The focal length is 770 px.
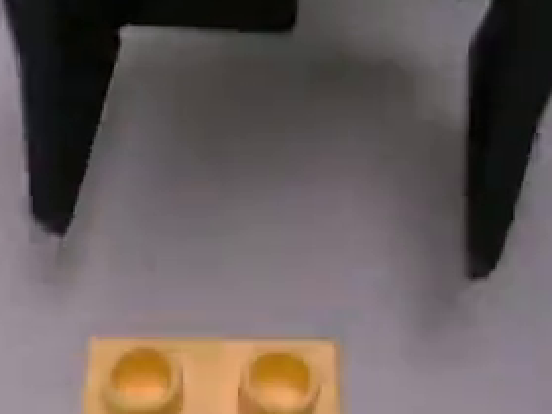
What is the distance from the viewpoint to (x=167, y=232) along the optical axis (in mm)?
209

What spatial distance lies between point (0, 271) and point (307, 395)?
129mm

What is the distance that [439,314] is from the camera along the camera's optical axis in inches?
7.86

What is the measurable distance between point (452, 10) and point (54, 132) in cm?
17.0

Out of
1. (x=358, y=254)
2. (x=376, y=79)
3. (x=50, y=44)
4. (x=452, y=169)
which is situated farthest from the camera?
(x=376, y=79)

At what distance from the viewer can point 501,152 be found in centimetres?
16.4

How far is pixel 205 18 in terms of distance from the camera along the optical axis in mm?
219

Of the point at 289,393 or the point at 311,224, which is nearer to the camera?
the point at 289,393

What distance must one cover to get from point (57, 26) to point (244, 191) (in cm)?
7.7

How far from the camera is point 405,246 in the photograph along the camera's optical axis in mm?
213

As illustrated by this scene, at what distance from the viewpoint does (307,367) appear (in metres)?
0.095

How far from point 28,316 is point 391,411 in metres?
0.092

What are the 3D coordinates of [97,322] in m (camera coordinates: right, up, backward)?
(-0.045, -0.029, -0.188)

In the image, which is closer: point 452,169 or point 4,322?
point 4,322

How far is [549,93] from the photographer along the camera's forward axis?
16.3 cm

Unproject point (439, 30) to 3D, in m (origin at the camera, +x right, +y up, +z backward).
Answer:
(0.056, 0.061, -0.276)

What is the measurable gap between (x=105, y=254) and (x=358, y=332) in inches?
2.74

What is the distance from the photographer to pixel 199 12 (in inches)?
8.52

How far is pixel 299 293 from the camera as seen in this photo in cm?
20.0

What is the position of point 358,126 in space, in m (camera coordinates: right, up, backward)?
(0.025, 0.024, -0.243)

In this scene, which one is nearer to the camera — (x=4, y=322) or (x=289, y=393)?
(x=289, y=393)

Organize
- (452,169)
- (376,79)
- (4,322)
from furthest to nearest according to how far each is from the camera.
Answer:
1. (376,79)
2. (452,169)
3. (4,322)

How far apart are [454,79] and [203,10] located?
91 millimetres
